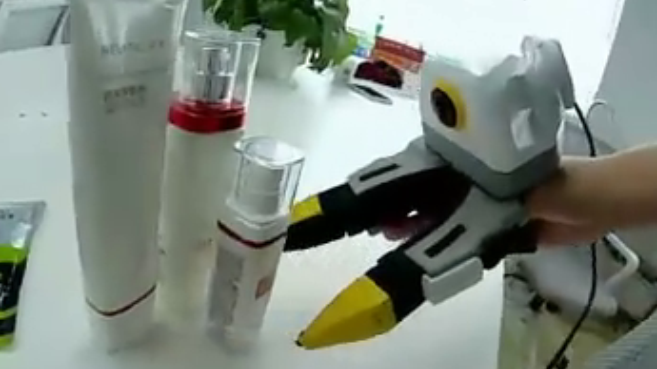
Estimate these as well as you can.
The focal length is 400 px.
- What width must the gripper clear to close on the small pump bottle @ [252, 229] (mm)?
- approximately 33 mm
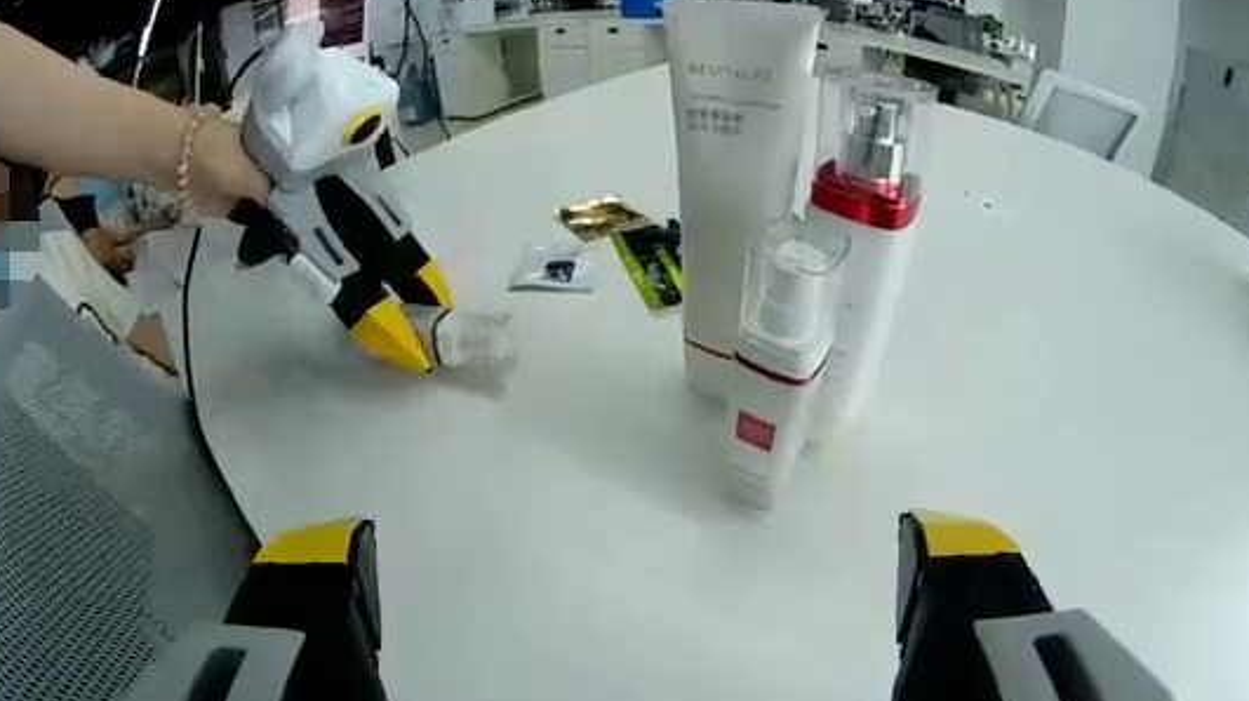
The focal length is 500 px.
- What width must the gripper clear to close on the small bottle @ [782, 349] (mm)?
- approximately 28 mm
